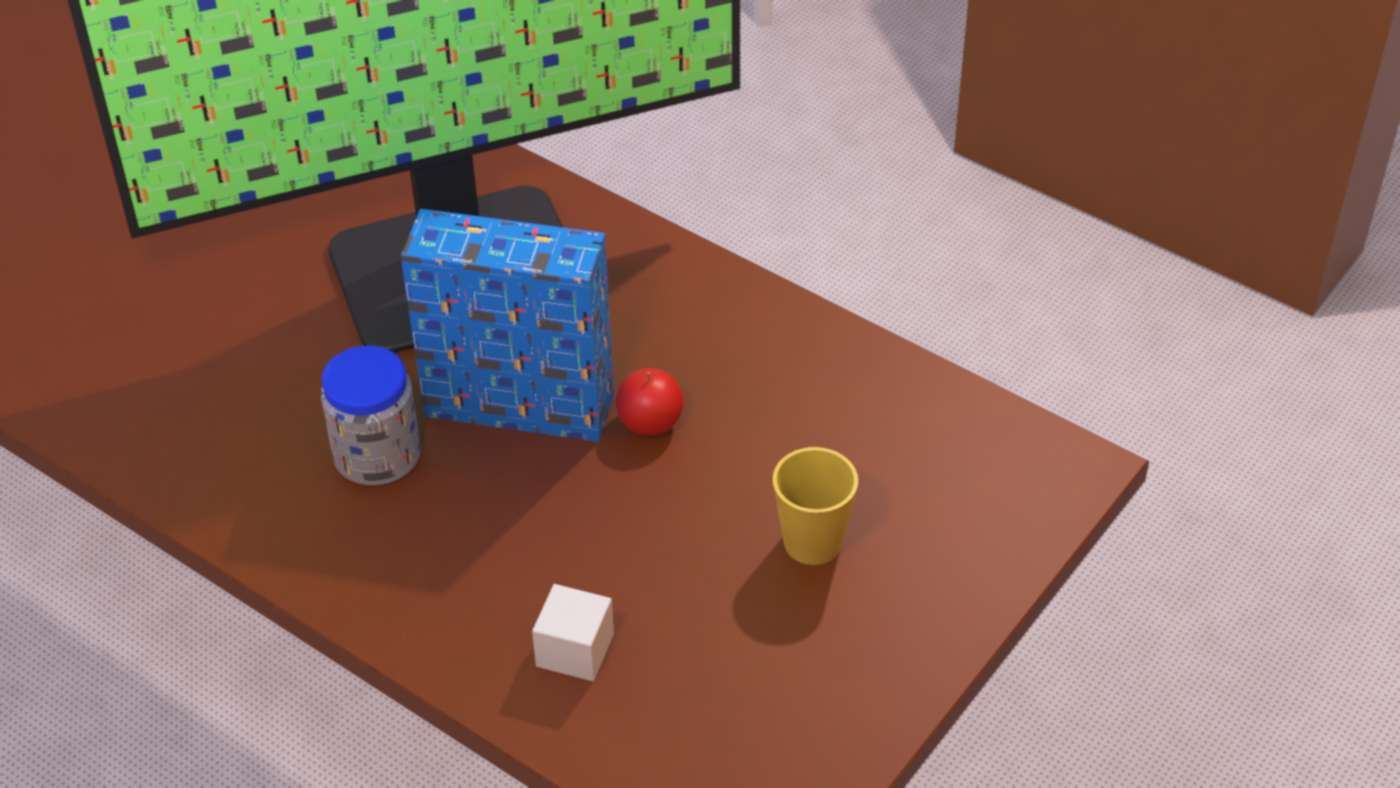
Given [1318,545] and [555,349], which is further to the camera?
[1318,545]

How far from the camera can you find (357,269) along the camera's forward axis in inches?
85.11

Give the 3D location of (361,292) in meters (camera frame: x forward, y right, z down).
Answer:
(2.141, -0.317, -0.095)

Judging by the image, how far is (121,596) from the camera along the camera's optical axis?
280.1cm

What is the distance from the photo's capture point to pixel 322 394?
1949mm

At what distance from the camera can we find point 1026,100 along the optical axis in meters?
3.173

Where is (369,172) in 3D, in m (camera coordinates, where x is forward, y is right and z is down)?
(2.043, -0.296, -0.198)

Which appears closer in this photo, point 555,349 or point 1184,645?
point 555,349

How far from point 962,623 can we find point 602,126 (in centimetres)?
164.3

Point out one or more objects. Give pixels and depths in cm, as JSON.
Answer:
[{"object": "cube", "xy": [573, 632], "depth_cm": 182.4}, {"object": "jar", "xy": [370, 415], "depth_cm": 192.8}]

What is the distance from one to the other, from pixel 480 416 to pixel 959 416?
0.427 m

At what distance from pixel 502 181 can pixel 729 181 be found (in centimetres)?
107.0

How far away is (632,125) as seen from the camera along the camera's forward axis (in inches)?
133.09

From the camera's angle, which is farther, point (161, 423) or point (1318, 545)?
point (1318, 545)

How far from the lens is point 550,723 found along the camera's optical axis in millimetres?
1825

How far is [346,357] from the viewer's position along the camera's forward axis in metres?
1.952

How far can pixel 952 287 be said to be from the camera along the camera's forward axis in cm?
314.6

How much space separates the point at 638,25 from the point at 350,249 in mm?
369
